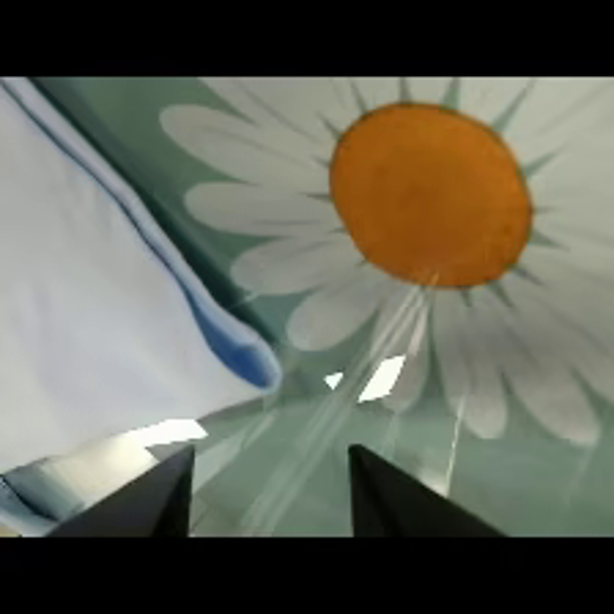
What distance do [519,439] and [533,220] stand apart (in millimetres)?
70

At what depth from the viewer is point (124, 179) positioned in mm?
181

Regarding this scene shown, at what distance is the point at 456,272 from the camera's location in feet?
0.47

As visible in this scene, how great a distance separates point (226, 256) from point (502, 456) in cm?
9.7

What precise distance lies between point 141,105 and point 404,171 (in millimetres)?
69

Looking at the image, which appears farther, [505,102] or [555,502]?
[555,502]

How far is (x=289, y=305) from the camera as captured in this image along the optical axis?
0.18 m

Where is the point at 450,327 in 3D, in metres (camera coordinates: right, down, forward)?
(0.045, -0.003, 0.154)

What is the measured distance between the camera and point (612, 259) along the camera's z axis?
0.12 m

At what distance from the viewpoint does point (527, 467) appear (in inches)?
6.92

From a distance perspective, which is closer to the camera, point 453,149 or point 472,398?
point 453,149

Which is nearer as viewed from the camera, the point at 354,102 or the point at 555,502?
the point at 354,102

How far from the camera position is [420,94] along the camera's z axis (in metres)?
0.12

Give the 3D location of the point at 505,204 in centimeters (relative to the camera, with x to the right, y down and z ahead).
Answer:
(4.7, -2.7, 12.4)

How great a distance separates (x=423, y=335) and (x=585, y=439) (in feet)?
0.15

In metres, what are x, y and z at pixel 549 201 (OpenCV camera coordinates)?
(0.053, -0.026, 0.119)

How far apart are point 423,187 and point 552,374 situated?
5.5 cm

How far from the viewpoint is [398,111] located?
122 mm

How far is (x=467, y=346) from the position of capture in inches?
6.14

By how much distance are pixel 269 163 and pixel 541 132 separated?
0.198 ft

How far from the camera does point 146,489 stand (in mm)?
155
